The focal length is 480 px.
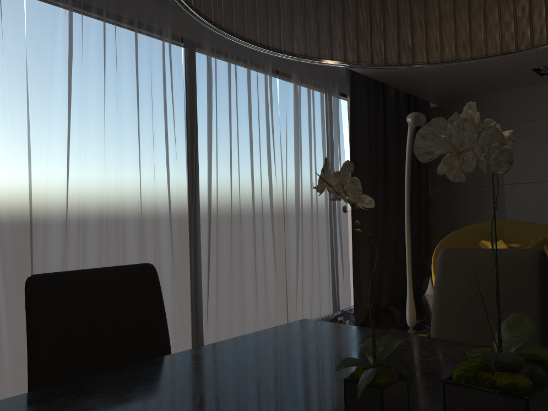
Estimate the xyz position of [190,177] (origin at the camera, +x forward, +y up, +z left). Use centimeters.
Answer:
(373, 21, 62)

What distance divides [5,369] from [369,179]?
3445mm

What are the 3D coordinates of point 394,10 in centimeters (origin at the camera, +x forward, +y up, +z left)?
(77, 32, -20)

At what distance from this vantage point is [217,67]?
13.3 ft

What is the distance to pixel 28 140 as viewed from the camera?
2.89 metres

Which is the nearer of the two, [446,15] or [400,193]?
[446,15]

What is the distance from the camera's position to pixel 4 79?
279cm

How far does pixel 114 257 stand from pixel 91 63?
1.24m

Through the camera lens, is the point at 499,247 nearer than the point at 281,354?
No

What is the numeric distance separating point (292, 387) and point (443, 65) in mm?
741

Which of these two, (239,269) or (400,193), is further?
(400,193)

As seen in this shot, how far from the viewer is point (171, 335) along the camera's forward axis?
3542 mm

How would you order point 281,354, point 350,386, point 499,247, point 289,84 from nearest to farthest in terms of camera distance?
point 350,386 → point 281,354 → point 499,247 → point 289,84

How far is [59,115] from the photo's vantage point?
9.88ft

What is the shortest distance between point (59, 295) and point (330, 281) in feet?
12.9

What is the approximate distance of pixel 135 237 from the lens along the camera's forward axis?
3348 mm

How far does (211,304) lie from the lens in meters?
3.85

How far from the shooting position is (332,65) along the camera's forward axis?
102cm

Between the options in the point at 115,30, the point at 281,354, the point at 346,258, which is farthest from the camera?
the point at 346,258

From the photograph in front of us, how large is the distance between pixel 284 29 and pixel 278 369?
0.70 meters

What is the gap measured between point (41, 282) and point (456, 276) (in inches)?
49.1

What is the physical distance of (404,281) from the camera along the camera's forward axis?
5.72 metres

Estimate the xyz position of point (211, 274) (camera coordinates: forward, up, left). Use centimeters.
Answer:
(387, -54, 48)
